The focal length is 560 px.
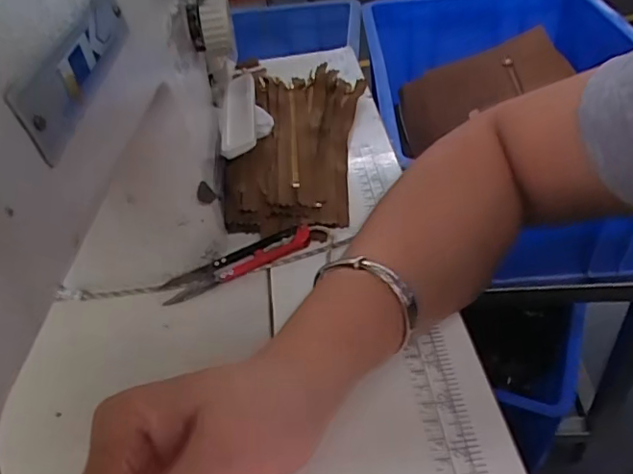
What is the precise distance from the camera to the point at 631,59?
28.9cm

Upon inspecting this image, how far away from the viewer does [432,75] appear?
0.919 metres

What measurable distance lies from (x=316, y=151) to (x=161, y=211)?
0.521 ft

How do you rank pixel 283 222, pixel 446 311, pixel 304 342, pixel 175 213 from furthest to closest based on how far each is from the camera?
1. pixel 283 222
2. pixel 175 213
3. pixel 446 311
4. pixel 304 342

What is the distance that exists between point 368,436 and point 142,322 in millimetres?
158

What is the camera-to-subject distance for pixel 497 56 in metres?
0.908

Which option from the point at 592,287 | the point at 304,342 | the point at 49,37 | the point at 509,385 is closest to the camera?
the point at 49,37

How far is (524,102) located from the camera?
34.3 cm

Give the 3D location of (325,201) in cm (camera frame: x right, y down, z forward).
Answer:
(0.6, -2.6, 40.8)

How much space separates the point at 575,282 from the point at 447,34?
495 mm

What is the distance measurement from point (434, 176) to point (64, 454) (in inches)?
9.77

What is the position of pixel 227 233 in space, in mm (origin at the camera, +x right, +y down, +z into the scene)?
(-65, -3, 403)

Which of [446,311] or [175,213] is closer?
[446,311]

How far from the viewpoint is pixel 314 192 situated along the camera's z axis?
0.411 m

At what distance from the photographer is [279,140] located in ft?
1.517

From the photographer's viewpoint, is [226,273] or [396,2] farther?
[396,2]

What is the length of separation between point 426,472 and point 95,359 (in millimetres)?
196

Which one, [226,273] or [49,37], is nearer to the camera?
[49,37]

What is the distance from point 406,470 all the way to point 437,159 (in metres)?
0.170

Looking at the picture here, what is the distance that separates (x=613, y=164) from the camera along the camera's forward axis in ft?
0.920

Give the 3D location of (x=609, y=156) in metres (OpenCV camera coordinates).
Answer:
(0.146, -0.040, 0.281)

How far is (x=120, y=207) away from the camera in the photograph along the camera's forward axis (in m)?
0.332

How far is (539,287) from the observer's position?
694 mm
